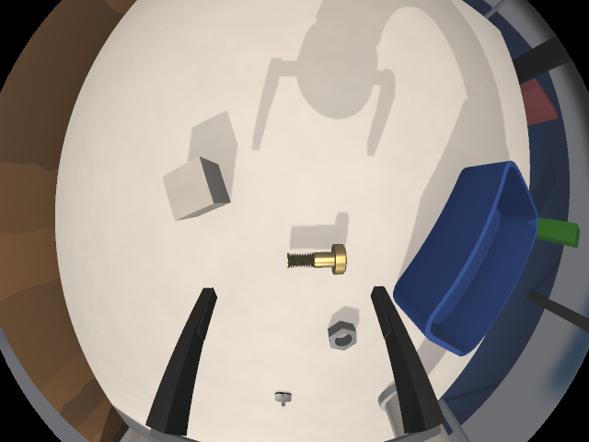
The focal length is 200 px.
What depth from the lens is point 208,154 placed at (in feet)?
0.652

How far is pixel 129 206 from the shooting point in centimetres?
20.7

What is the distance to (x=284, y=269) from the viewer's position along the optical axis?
0.689ft

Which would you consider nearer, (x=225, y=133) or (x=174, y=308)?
(x=225, y=133)

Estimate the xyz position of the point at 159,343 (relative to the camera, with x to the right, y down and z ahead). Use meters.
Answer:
(-0.220, 0.201, 0.230)

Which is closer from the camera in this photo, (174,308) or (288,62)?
(288,62)

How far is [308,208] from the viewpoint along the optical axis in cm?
20.3

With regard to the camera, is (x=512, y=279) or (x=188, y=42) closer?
(x=512, y=279)

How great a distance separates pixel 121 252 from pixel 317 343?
0.997 feet

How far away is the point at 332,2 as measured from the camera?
16.8 cm

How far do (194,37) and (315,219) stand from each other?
0.319 metres

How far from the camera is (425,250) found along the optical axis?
0.630 ft

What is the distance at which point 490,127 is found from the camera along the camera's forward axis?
0.181 m

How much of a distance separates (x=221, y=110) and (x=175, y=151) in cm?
7.3

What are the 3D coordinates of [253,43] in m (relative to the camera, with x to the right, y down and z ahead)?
(-0.053, -0.227, 0.181)

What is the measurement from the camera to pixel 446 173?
0.636 feet

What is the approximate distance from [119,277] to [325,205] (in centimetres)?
32.5
